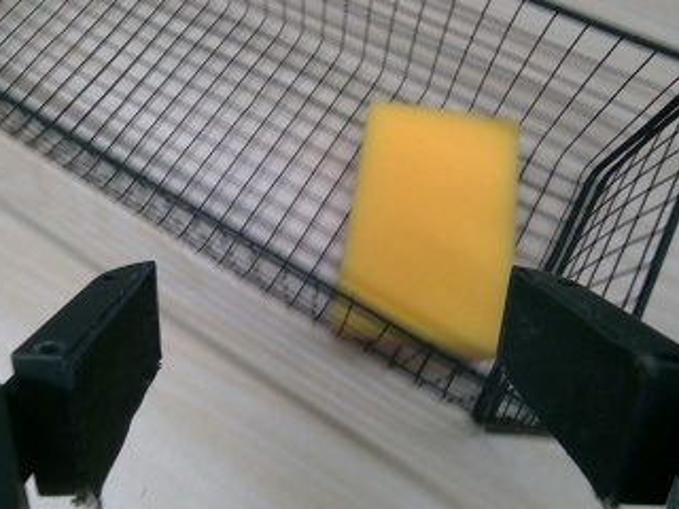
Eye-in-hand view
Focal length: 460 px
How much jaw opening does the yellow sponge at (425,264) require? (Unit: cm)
About 6.8cm
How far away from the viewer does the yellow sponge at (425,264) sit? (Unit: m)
About 0.189m
